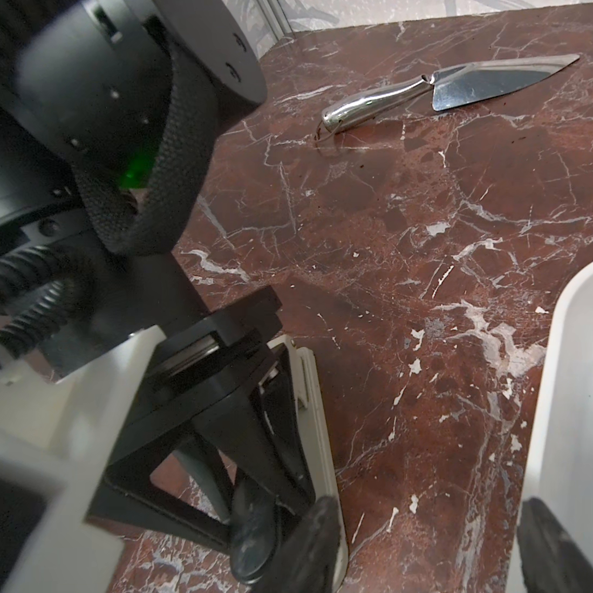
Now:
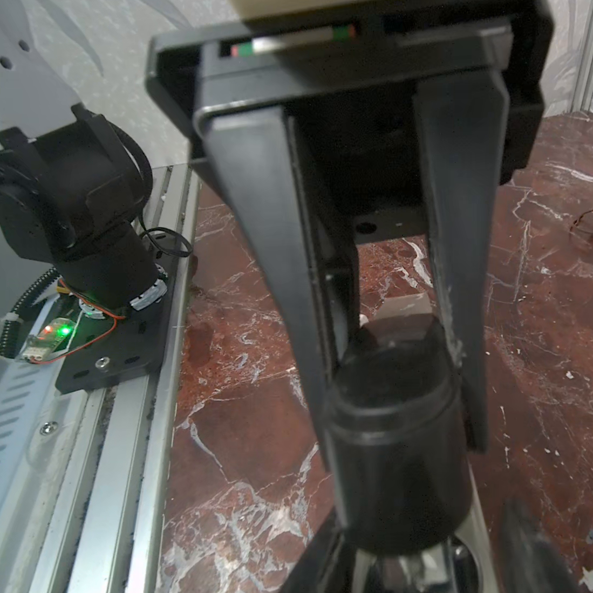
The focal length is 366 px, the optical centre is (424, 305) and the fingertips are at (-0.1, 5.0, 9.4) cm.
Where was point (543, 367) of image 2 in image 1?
[336, 264]
